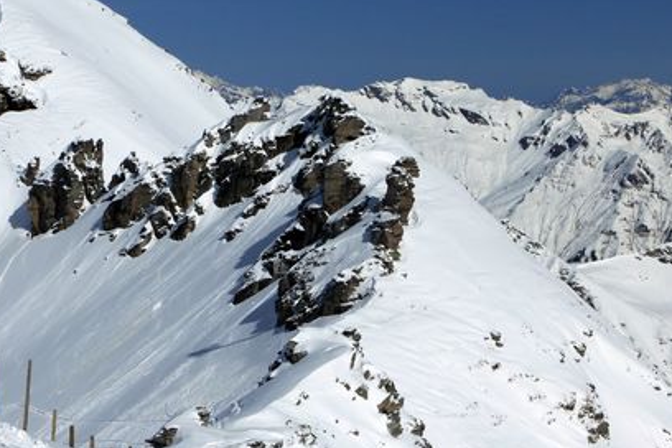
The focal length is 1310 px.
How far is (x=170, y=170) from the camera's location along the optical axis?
71659mm

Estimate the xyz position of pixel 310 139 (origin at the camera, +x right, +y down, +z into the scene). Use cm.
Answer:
(-132, -436, 6769)

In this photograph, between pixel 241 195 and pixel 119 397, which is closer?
pixel 119 397

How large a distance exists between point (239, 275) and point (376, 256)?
9.02m

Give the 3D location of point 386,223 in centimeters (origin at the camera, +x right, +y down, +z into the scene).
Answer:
(207, -3, 5491)

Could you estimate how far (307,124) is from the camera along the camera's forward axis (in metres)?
69.2

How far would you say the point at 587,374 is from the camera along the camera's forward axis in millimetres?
52773

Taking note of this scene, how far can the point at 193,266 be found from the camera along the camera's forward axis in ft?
211

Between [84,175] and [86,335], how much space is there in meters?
19.1

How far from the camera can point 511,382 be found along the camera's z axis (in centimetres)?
4918

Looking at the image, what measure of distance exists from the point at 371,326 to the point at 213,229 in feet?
66.4

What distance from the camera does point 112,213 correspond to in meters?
72.1

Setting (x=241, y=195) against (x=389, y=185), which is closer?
(x=389, y=185)

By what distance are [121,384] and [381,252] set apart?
1188 cm

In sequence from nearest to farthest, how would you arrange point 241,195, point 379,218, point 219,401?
point 219,401 < point 379,218 < point 241,195

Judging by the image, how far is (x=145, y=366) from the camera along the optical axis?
53905mm

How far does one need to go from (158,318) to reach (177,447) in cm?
2443

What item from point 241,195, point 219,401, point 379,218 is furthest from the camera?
point 241,195

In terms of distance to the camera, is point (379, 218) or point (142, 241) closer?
point (379, 218)

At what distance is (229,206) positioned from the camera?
224 ft

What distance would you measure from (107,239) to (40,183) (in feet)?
29.3

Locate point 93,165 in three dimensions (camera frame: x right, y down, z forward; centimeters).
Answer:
(-1470, -354, 7878)

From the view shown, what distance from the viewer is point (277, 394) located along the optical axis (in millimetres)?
39140
